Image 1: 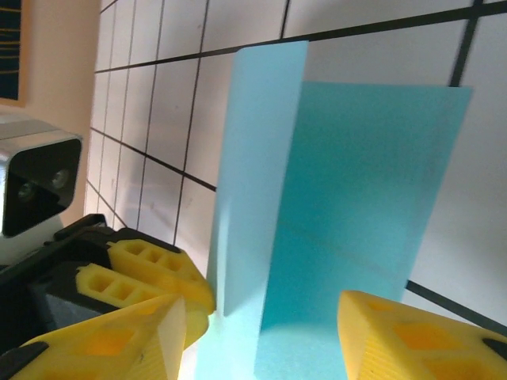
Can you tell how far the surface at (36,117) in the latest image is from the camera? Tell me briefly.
About 590 millimeters from the camera.
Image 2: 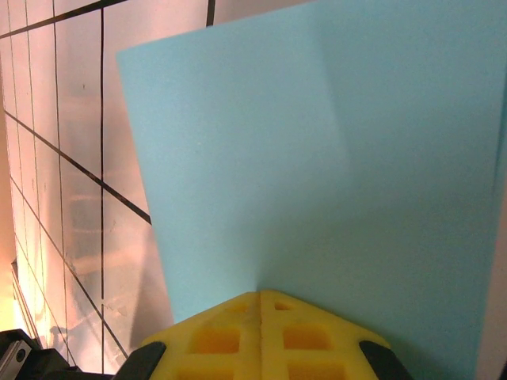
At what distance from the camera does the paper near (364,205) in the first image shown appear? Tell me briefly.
It's about 137 millimeters away.
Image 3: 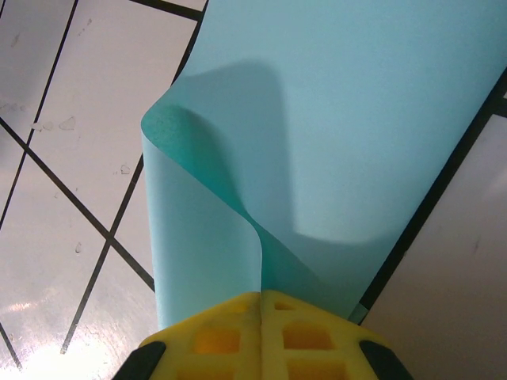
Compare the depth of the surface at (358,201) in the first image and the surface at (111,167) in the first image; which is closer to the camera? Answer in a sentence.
That would be the surface at (358,201) in the first image.
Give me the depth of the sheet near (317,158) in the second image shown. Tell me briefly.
Around 73 millimeters.
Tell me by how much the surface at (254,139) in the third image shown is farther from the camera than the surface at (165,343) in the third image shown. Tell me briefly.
Estimated 38 millimeters.
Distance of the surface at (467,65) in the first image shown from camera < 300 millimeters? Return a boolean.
True
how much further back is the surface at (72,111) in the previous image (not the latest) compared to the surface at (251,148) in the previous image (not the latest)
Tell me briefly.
Estimated 138 millimeters.
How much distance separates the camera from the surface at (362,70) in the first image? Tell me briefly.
It's about 139 millimeters away.
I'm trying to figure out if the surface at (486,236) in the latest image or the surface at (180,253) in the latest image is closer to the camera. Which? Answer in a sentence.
The surface at (486,236) in the latest image is nearer the lens.
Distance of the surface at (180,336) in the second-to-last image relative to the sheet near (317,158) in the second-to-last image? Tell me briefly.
Just about 50 millimeters.
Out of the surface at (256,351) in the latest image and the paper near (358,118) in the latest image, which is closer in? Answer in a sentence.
The nearer one is the surface at (256,351) in the latest image.
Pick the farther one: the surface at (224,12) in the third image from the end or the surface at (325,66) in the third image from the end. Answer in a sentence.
My answer is the surface at (224,12) in the third image from the end.
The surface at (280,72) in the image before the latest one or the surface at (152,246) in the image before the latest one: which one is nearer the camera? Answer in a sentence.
That's the surface at (280,72) in the image before the latest one.
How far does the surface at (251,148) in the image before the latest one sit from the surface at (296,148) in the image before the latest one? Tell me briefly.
Looks like 14 millimeters.
